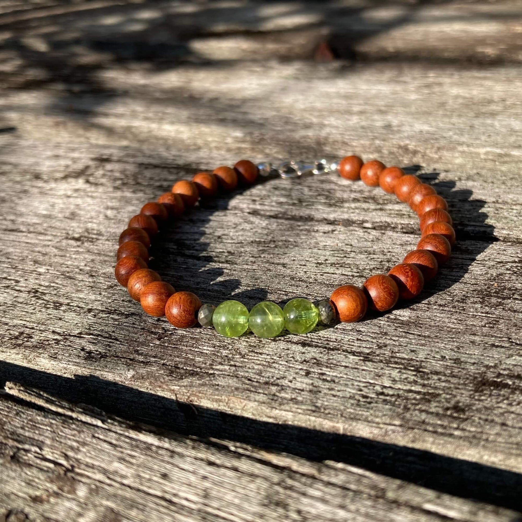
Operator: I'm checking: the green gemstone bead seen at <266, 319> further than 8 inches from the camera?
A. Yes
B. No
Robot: B
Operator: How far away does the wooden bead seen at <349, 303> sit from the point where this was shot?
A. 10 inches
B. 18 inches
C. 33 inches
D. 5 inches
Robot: D
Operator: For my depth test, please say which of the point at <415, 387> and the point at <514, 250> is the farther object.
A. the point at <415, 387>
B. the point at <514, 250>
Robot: B
